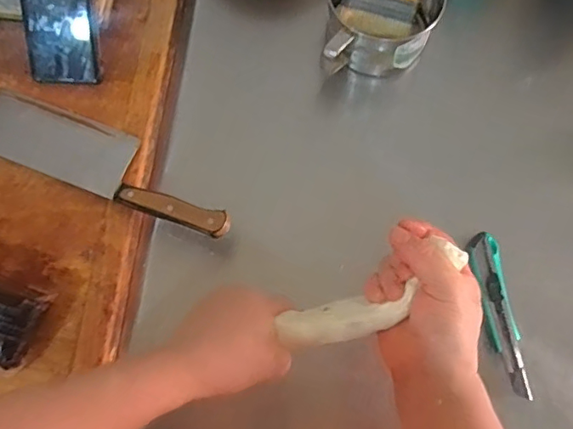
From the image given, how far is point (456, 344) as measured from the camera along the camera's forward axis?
14.11 inches

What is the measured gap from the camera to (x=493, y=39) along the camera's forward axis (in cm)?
79.5

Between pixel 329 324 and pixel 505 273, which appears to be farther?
pixel 505 273

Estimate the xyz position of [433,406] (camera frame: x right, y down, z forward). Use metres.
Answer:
(0.102, 0.134, 0.355)

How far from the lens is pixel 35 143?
0.58 meters

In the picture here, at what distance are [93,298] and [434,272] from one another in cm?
33.5

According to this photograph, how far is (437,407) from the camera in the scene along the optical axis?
0.35 meters

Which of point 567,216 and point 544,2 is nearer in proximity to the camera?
point 567,216

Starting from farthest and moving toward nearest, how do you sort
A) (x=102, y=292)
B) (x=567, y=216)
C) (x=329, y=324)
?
(x=567, y=216), (x=102, y=292), (x=329, y=324)

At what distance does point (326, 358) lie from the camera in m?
0.53

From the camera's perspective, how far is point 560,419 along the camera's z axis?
51.6 cm

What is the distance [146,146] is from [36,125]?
0.392ft

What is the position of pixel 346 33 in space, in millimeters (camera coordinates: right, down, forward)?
(67, -196, 576)

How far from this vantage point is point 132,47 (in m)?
0.62

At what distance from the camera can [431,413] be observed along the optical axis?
0.35 meters

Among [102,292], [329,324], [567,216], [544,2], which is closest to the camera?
[329,324]

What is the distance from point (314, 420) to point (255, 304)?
186 millimetres

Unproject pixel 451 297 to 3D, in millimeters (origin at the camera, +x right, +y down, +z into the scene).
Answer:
(118, 60, 366)

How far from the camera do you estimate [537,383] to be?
53.4cm

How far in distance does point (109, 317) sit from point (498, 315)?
1.312ft

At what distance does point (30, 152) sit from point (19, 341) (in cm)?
20.6

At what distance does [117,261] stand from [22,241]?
98 mm
